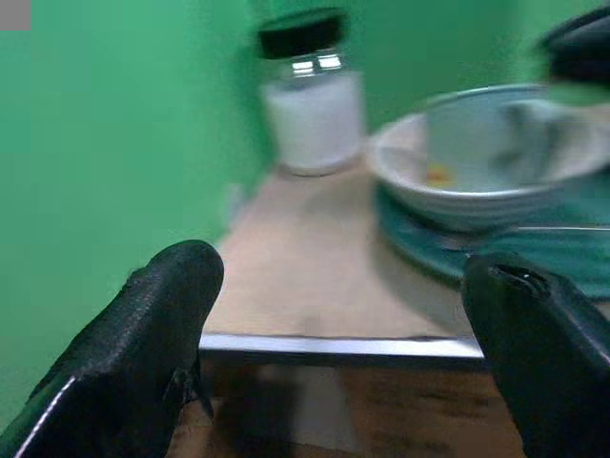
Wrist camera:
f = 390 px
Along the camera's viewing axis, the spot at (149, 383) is 64 millimeters out.
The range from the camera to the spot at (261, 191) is 430 millimeters.
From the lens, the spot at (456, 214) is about 248 millimeters away.
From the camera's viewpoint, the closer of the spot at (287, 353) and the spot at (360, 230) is the spot at (287, 353).
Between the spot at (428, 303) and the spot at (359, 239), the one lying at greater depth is the spot at (359, 239).
